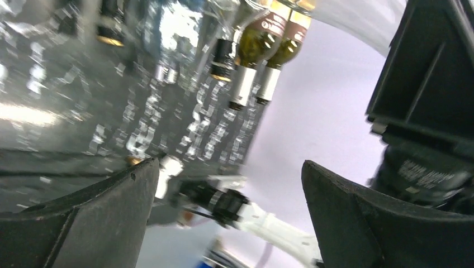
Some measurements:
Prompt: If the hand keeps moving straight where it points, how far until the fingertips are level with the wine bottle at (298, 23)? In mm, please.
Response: approximately 321 mm

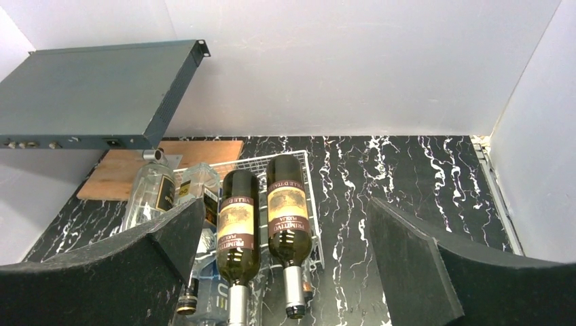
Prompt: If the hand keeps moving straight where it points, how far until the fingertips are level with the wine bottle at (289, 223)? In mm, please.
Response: approximately 154 mm

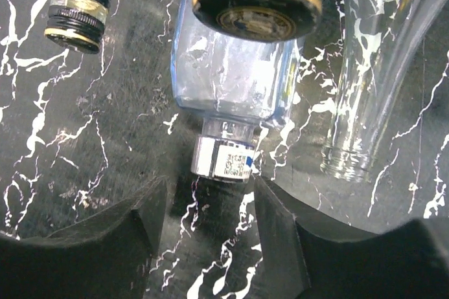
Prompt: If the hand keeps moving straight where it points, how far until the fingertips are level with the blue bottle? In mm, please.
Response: approximately 34 mm

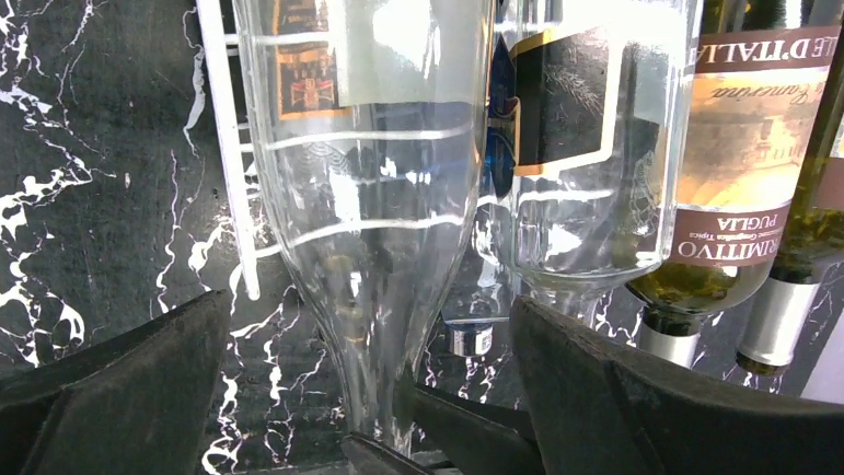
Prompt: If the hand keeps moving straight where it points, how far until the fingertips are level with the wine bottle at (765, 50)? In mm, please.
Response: approximately 97 mm

